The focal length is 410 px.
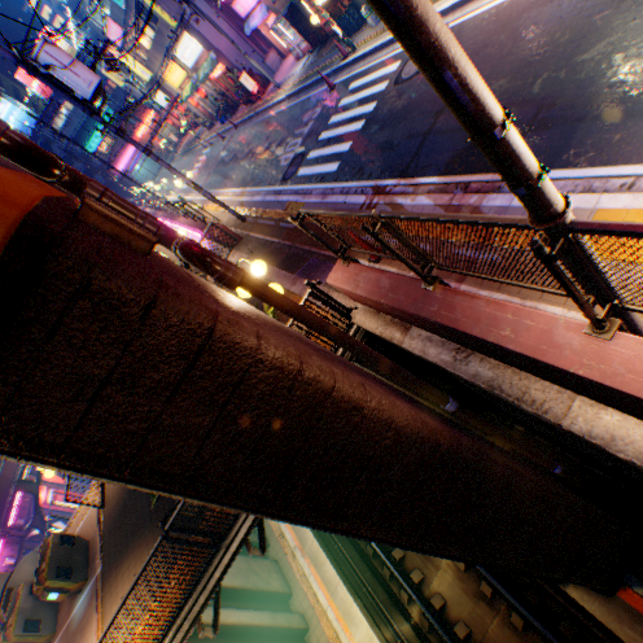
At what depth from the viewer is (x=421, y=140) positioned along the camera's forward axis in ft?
32.8

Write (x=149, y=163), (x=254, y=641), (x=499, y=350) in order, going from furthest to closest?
(x=149, y=163), (x=254, y=641), (x=499, y=350)

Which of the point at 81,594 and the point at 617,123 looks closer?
the point at 617,123

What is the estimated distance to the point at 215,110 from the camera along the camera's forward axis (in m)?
41.0

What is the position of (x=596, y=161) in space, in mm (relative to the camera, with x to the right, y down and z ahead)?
(3975, -2285, 5784)

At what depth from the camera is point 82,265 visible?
2599mm

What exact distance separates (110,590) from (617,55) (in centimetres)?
1551

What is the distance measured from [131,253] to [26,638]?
14256mm

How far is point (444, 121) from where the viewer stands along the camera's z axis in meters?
9.63

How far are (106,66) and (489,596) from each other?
19658mm

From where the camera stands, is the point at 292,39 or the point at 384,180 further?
the point at 292,39

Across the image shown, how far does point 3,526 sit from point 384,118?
109ft

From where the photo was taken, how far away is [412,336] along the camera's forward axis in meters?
6.36

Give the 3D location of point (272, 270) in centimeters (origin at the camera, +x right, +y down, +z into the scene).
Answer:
(-133, -143, 1219)

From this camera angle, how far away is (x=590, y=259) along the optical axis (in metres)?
2.89

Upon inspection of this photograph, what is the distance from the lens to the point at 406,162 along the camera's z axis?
10077mm

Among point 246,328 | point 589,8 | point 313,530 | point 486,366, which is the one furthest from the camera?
point 313,530

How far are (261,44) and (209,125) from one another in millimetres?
19949

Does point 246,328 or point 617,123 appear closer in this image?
point 246,328

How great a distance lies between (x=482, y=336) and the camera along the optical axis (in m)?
4.36

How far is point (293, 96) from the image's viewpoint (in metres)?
22.6

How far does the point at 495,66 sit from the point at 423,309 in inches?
274

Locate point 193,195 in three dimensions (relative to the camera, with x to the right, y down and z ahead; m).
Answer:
(-9.56, -9.52, 33.30)
